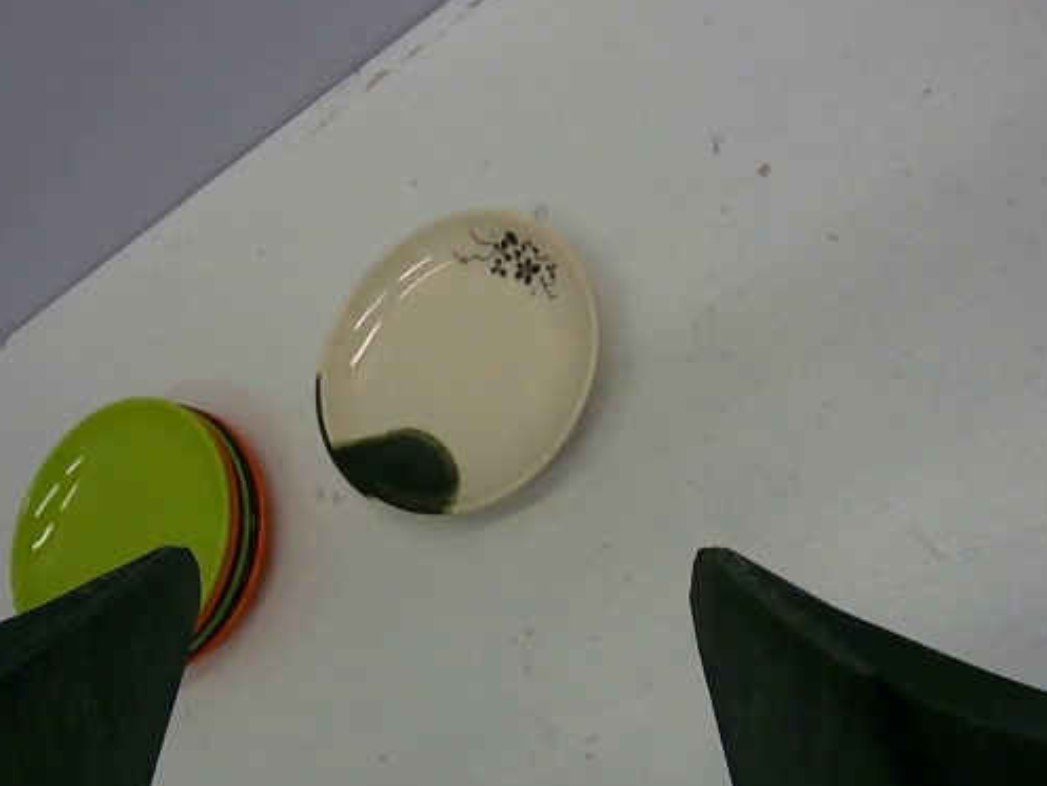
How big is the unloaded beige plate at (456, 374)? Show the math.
Real size ≈ 15.2 cm
Opposite edges: (395, 507), (525, 220)
Apparent size = √((525 − 395)² + (507 − 220)²) = 315 px
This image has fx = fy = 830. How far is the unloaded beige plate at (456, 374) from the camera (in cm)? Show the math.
Depth = focal length × real size ÷ apparent size = 830 × 15.2 ÷ 315 = 40.1 cm
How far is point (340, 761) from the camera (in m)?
0.40
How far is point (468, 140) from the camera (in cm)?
44.2
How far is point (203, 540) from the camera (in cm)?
42.4
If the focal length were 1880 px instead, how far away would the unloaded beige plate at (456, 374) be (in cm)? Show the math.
Depth = focal length × real size ÷ apparent size = 1880 × 15.2 ÷ 315 = 90.7 cm
